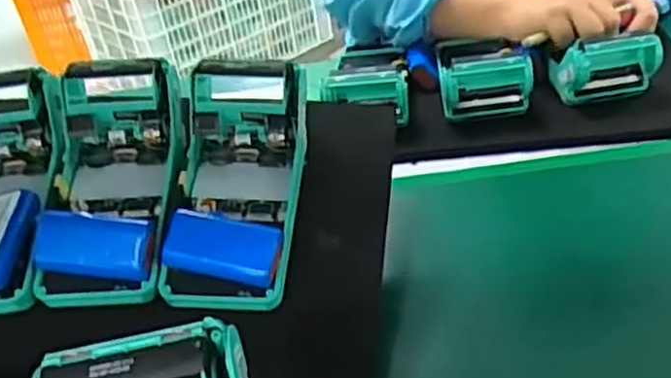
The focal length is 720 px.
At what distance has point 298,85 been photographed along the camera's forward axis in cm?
48.0

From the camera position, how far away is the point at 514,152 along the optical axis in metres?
0.655

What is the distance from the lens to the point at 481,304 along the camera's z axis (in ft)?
3.341

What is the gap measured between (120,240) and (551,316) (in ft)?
2.452

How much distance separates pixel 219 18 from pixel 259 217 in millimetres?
1594

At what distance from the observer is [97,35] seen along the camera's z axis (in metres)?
1.948

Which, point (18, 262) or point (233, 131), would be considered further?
point (233, 131)

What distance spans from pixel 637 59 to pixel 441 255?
44.9cm

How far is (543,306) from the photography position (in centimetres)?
100.7

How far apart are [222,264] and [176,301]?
0.120ft

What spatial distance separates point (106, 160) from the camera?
0.508 metres

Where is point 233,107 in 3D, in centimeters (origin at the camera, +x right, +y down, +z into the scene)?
(-6.7, -5.4, 48.0)

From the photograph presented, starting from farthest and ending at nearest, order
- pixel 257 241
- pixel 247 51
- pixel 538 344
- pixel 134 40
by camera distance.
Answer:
pixel 247 51, pixel 134 40, pixel 538 344, pixel 257 241

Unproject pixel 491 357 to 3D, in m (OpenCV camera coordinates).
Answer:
(0.219, 0.236, 1.008)

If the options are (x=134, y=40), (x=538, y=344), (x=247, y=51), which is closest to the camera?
(x=538, y=344)

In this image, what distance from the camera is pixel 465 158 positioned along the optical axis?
650 millimetres

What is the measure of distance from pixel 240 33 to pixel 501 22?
1417mm

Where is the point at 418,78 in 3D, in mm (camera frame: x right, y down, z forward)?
(82, -109, 708)

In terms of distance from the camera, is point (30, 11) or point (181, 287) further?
point (30, 11)

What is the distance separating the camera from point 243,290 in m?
0.427

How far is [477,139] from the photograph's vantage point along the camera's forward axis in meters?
0.665

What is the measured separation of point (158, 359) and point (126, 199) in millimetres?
236

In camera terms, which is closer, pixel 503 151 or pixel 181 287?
pixel 181 287
